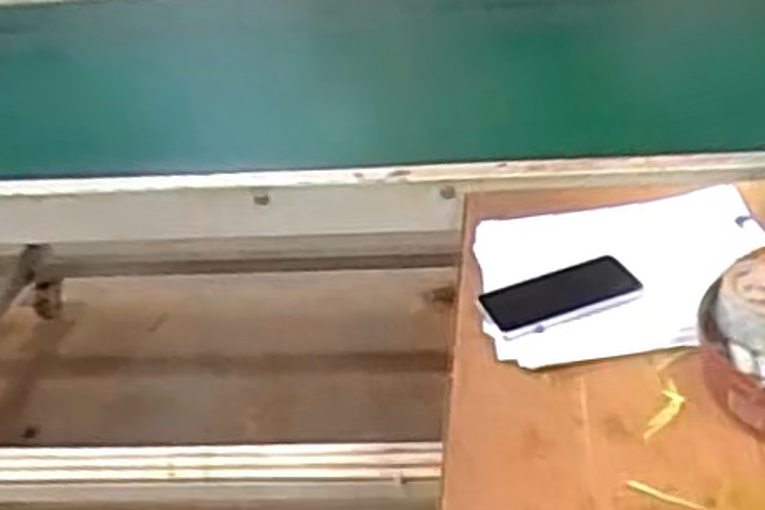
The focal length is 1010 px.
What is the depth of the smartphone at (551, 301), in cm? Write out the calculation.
Edges: (488, 319), (632, 273)
Real size across the view ≈ 15.4 cm
Size in the image = sqrt((632 - 488)^2 + (319 - 273)^2) = 151 px
Depth = focal length * real size / size in the image = 1010 * 15.4 / 151 = 103.0 cm
